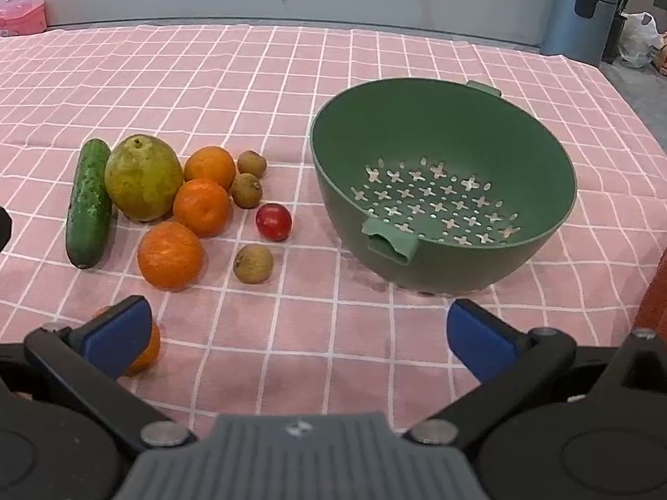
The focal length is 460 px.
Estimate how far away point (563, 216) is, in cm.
26.3
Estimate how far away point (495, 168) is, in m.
0.374
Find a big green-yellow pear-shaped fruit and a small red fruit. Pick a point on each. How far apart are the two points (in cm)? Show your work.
Big green-yellow pear-shaped fruit: pixel (144, 178), depth ≈ 32.6 cm
Small red fruit: pixel (273, 221), depth ≈ 34.0 cm
Offset in the image plane ≈ 10.0 cm
Depth offset = 34.0 - 32.6 = 1.4 cm
Distance = √(offset in the image plane² + depth offset²) = √(10.0² + 1.4²) = 10.1 cm
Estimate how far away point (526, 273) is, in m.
0.324
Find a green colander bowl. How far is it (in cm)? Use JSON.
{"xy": [431, 270], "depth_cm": 25.8}
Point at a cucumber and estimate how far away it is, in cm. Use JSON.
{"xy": [89, 202], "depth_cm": 33.2}
